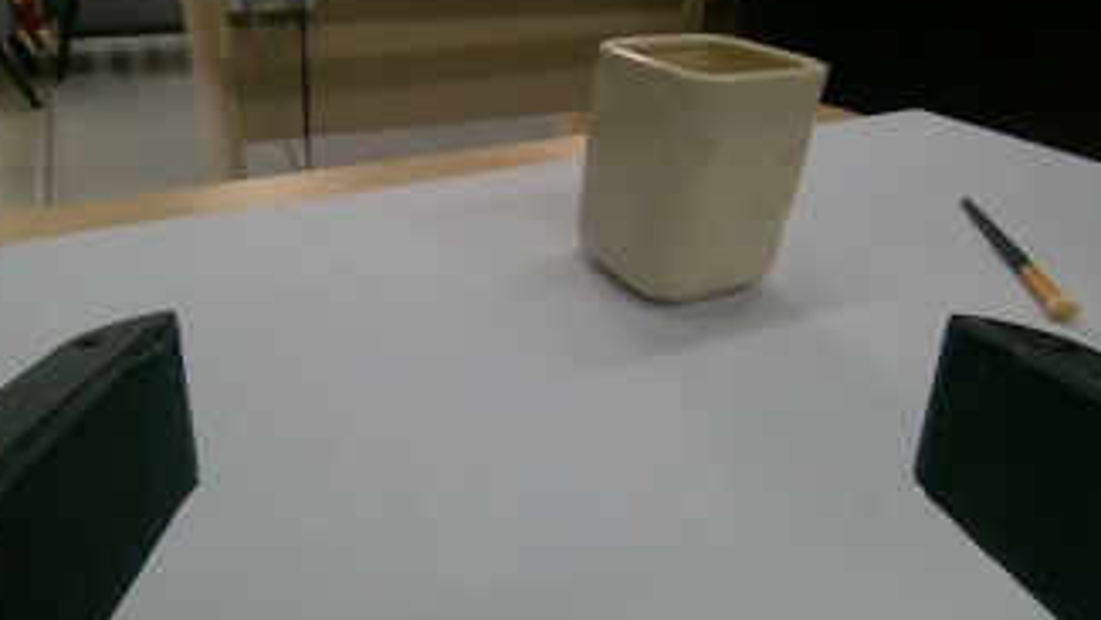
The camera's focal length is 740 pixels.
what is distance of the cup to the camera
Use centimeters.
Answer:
about 30.6cm
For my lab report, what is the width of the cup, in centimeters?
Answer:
about 9.5cm
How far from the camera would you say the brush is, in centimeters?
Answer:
about 39.6cm
